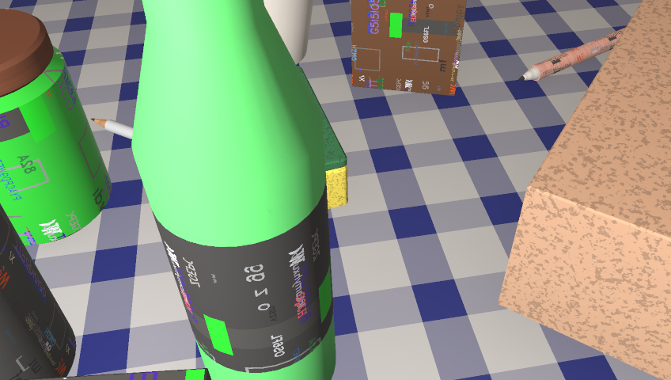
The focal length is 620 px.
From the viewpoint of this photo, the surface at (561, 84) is 44.5 cm away.
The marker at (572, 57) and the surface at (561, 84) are 2.4 cm apart.
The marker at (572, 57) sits 45.2 cm from the camera.
